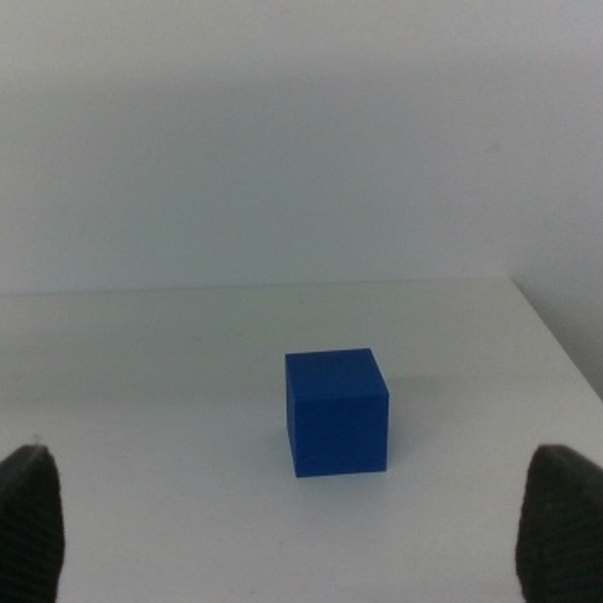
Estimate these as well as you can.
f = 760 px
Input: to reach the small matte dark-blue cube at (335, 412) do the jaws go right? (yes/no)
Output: Yes
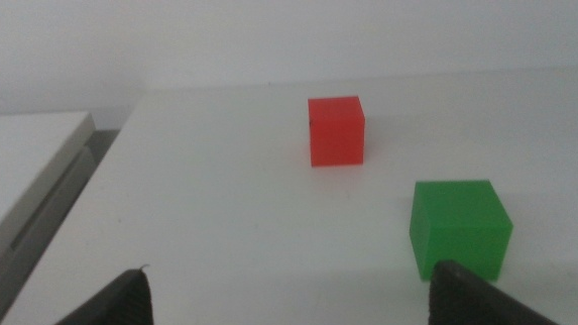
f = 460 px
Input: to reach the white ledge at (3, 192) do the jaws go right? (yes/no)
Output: No
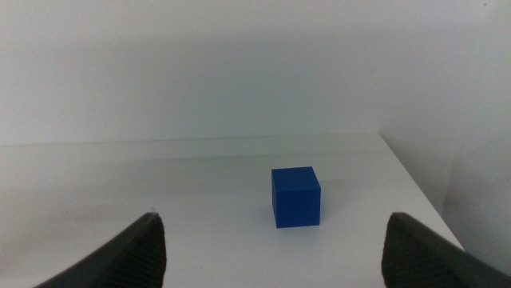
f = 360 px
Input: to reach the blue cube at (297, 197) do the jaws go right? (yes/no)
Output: Yes
